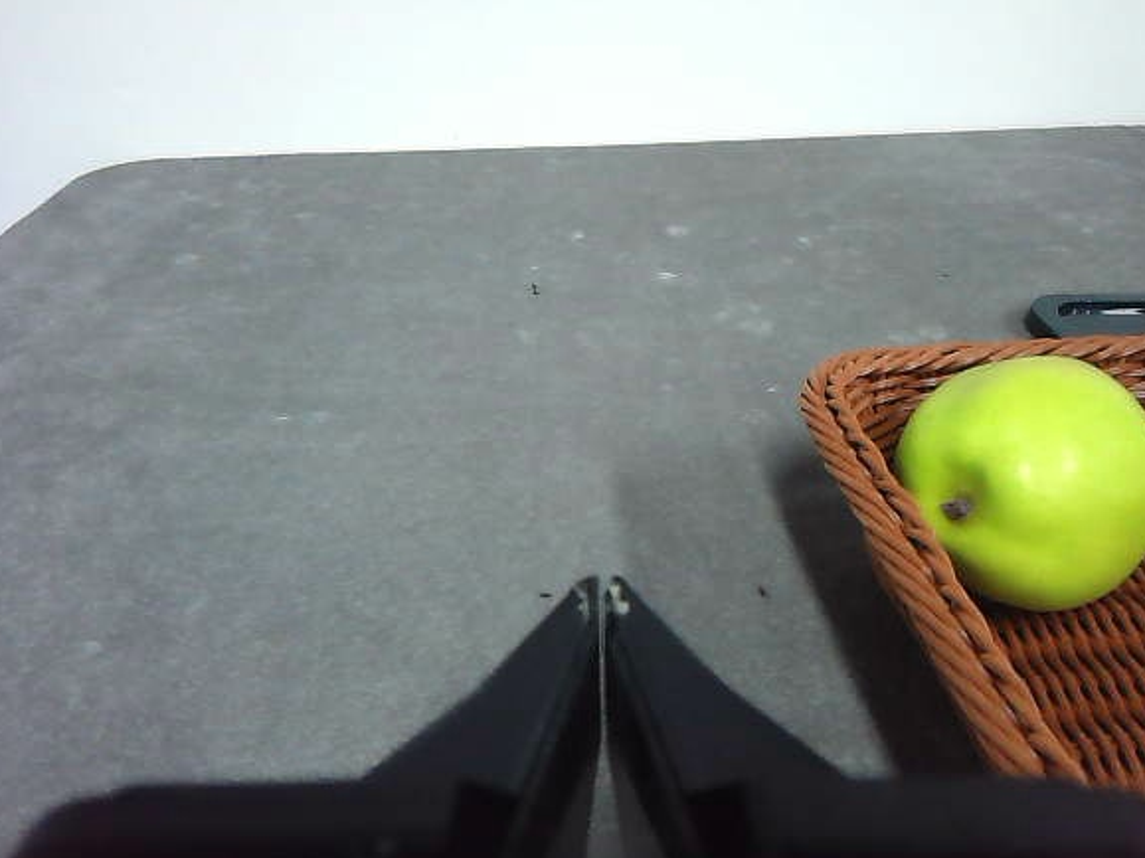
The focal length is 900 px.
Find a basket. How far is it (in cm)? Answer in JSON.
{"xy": [1098, 692], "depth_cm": 24.7}
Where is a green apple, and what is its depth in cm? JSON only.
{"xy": [1033, 465], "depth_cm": 23.5}
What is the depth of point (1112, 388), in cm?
25.4
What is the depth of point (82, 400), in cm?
40.9
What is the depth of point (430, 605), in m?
0.297
